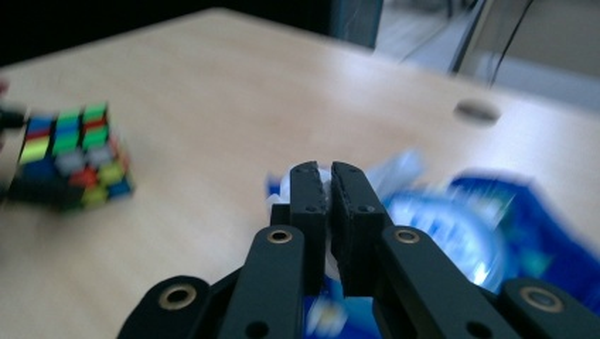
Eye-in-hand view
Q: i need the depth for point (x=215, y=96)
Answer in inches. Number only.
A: 15.0
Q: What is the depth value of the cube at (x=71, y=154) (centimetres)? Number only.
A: 21.3
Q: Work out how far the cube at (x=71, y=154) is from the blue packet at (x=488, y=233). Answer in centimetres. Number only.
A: 28.3
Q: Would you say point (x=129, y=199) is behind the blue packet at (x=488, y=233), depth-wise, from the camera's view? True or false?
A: true
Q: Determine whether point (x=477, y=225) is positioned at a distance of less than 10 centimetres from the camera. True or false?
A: false
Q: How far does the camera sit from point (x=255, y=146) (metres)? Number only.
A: 0.310
